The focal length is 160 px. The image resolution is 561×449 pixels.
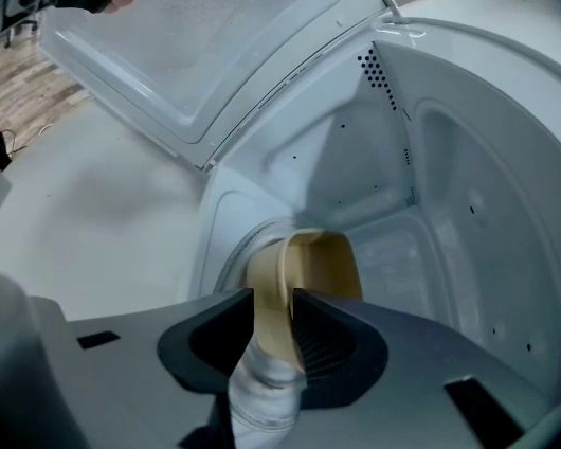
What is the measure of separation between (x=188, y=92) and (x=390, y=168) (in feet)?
0.81

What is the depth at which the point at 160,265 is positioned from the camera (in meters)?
0.13

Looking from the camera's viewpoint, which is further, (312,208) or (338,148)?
(312,208)

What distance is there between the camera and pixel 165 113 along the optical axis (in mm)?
117

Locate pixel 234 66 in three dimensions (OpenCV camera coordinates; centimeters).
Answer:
(-3.4, -12.0, 8.5)

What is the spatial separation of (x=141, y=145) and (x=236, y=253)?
0.551ft

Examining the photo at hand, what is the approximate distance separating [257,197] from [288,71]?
13.5 cm

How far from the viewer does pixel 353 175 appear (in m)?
0.20

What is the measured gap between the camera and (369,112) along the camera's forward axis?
0.11m

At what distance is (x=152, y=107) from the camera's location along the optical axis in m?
0.11

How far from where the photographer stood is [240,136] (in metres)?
0.14

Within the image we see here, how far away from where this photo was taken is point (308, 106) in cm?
10.8

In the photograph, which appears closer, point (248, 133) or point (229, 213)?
point (248, 133)

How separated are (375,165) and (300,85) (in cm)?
14.1

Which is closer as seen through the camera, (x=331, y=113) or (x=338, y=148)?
(x=331, y=113)

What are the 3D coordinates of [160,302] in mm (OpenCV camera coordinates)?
(-109, 74, 119)

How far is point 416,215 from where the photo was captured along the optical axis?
228mm
